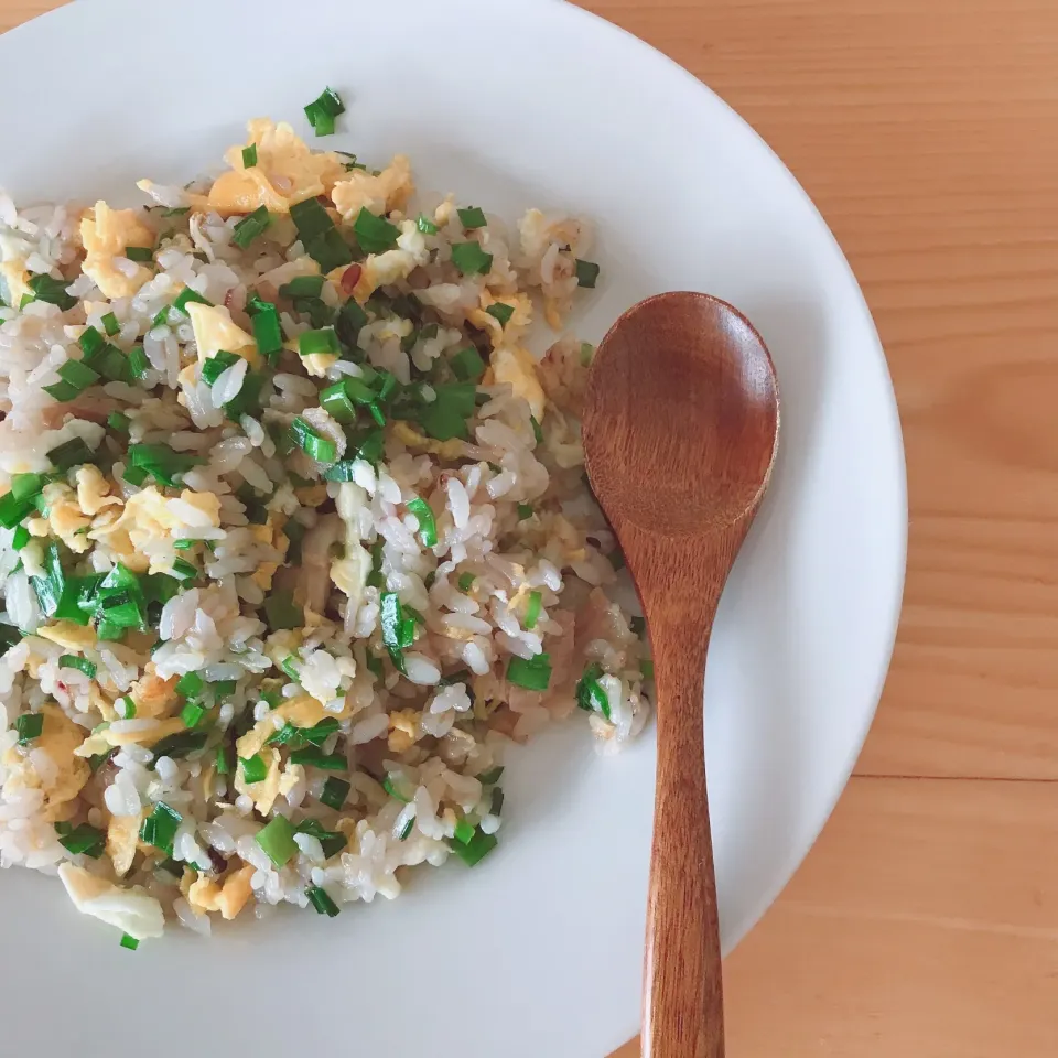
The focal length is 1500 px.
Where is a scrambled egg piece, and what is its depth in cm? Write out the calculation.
Pixel: (272, 173)
Edge pixels: (193, 197), (336, 155)
Size in the image = sqrt((336 - 193)^2 + (197 - 155)^2) = 149 px
Real size: about 3.4 cm
Distance = focal length * real size / size in the image = 1500 * 3.4 / 149 = 34.2 cm
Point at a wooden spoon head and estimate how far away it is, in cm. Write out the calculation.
Pixel: (680, 416)
Edge pixels: (673, 535), (689, 294)
Size in the image = sqrt((689 - 673)^2 + (535 - 294)^2) = 242 px
Real size: about 5.2 cm
Distance = focal length * real size / size in the image = 1500 * 5.2 / 242 = 32.2 cm
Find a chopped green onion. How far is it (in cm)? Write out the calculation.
Pixel: (162, 462)
Edge pixels: (129, 454), (201, 465)
Size in the image = sqrt((201 - 129)^2 + (465 - 454)^2) = 73 px
Real size: about 1.5 cm
Distance = focal length * real size / size in the image = 1500 * 1.5 / 73 = 30.8 cm
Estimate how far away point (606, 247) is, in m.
0.345
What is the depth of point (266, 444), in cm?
31.9
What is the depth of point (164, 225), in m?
0.342
